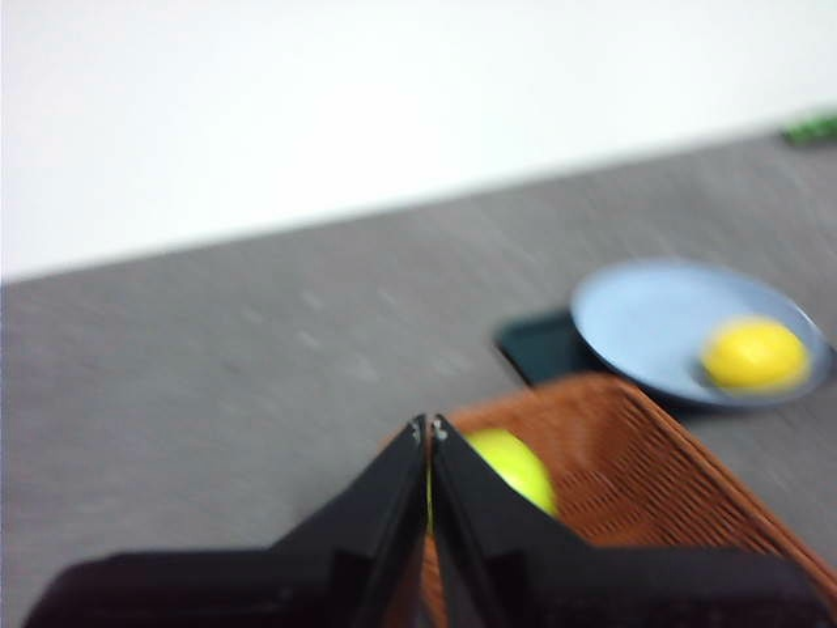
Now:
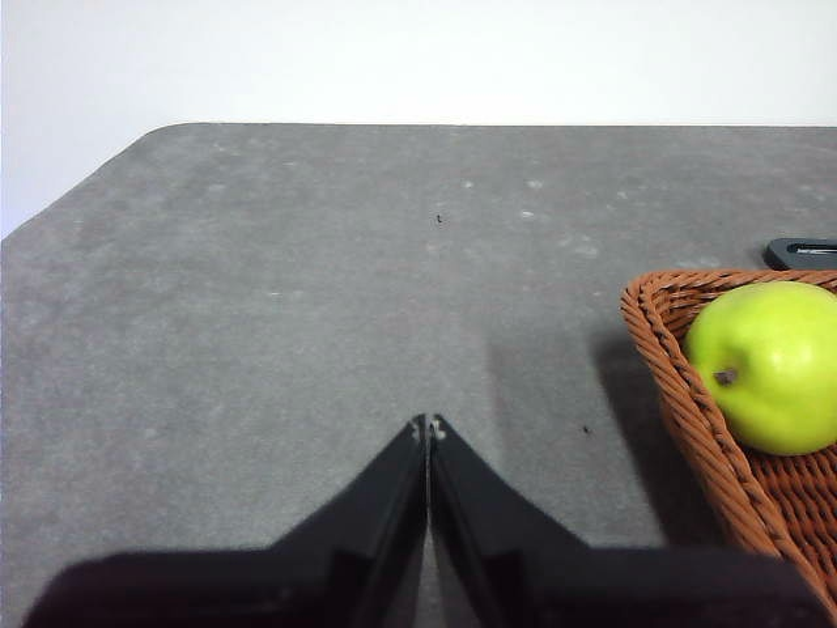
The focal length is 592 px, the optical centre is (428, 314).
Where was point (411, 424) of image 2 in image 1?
on the gripper
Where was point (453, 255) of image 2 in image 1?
[247, 408]
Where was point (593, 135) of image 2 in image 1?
[359, 225]
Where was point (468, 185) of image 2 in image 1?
[253, 315]
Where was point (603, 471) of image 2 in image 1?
hidden
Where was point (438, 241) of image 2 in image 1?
[232, 394]
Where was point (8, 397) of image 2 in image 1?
out of view
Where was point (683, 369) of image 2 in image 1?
hidden
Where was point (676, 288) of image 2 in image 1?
hidden
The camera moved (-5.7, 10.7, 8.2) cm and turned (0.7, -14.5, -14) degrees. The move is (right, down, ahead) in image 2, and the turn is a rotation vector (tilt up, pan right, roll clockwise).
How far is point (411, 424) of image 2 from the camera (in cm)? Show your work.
In image 1: it moves with the camera, so can't triangulate
Depth by eye: about 12.3 cm
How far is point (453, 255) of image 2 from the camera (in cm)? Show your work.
In image 1: (247, 408)
Lens distortion: small
Without the rotation = (247, 408) rotated by (-0.7, 14.5, 14) degrees = (383, 384)
Shift in y = 384 - 255 = 129 px
Pixels from centre = 384 - 314 = 70 px
Depth = (focal length * move down - pixels from centre * move ahead) / shift = (592 * 10.7 - 70 * 8.2) / 129 = (6334.4 - 574) / 129 = 5760.4 / 129 = 44.7 cm
